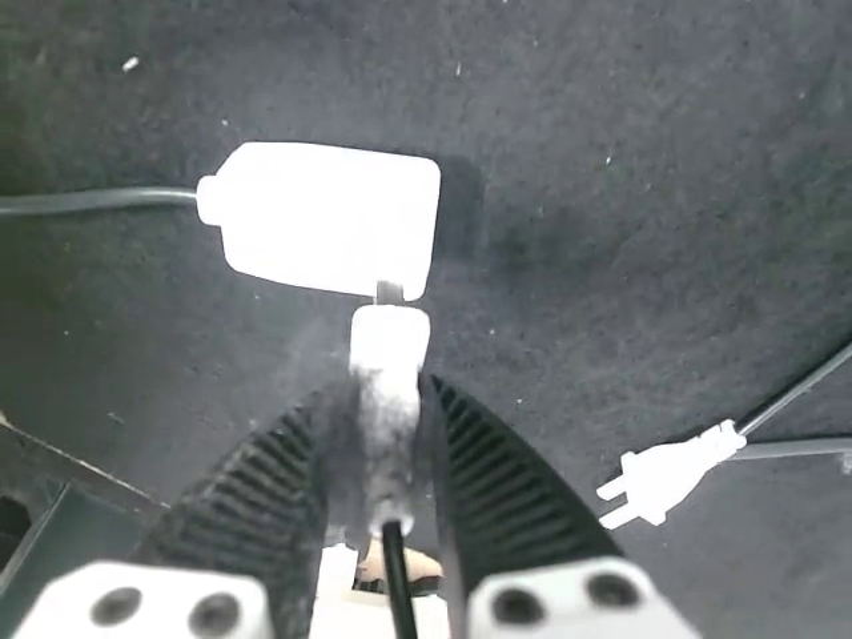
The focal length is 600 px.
Question: The length of the outlet socket is what? I need it in centimeters. Number only.
Answer: 5.6

Question: How wide is the outlet socket from the gripper's point of view? I need it in centimeters. Number only.
Answer: 3.3

